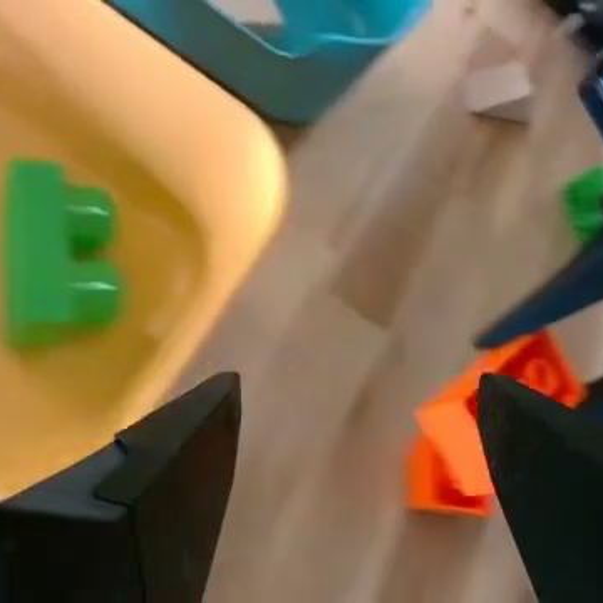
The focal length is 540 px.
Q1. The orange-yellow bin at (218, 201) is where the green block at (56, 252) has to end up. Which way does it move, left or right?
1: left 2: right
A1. 2: right

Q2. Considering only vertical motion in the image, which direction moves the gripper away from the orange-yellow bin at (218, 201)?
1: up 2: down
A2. 2: down

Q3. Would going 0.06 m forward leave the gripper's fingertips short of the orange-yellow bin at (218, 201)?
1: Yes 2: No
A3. 1: Yes

